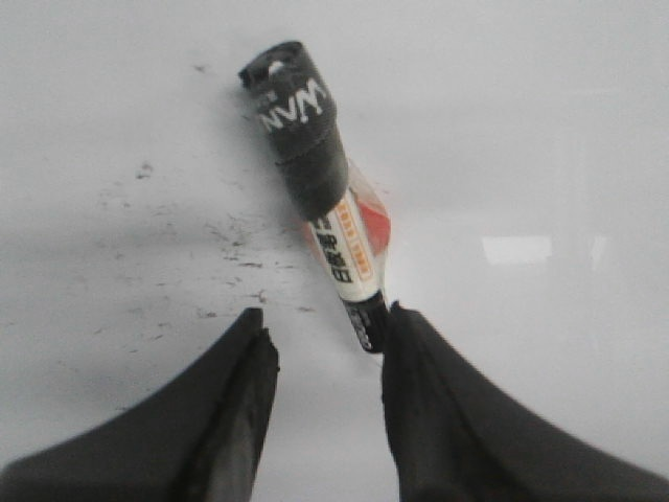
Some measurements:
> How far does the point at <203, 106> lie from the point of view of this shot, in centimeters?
15.4 centimeters.
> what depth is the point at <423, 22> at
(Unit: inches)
5.4 inches.
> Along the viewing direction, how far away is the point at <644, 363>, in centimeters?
22.7 centimeters.
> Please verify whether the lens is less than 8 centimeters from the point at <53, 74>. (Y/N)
N.
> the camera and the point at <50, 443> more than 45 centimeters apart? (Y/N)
N.
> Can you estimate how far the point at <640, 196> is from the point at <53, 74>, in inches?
7.4 inches.
